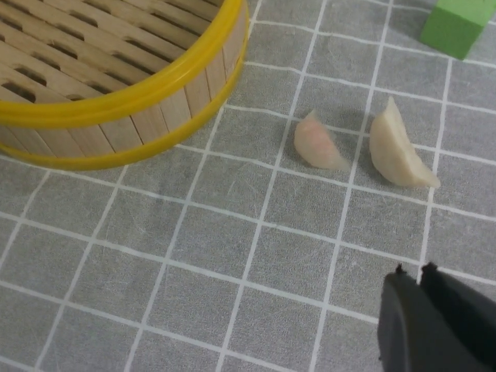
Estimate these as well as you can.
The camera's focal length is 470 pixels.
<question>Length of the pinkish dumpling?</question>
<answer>Approximately 0.037 meters.</answer>
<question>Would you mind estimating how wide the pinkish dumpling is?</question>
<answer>Around 0.021 meters, I'd say.</answer>
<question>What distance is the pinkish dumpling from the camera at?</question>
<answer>0.297 meters, roughly.</answer>
